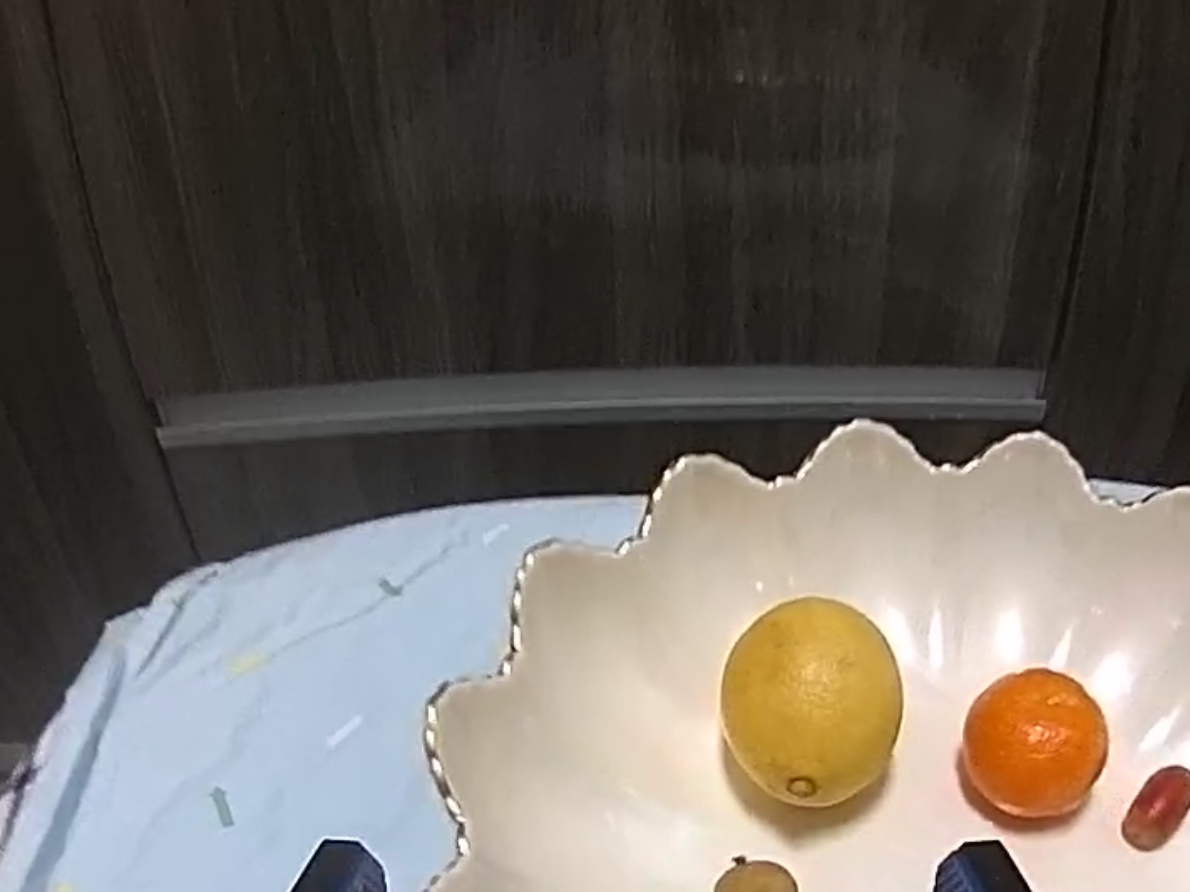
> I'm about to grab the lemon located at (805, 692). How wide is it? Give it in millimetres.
About 51 millimetres.
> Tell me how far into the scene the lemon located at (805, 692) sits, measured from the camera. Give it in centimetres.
About 27.5 centimetres.
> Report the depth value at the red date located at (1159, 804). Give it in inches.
About 11.2 inches.
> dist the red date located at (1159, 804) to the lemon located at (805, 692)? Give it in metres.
About 0.119 metres.
